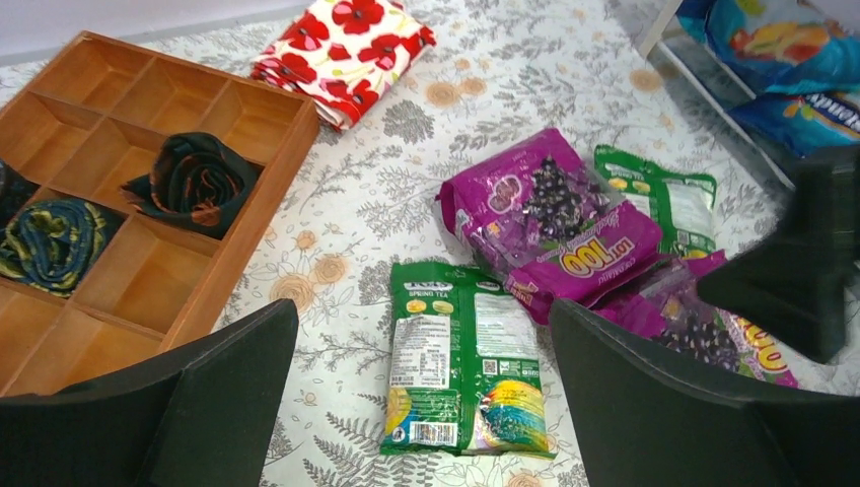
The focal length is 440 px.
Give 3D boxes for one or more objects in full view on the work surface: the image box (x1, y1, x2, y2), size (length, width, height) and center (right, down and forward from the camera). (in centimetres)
1. green snack bag: [380, 262, 555, 458], [15.8, 12.5, 2.9], [2.9, 9.0, 36.6] cm

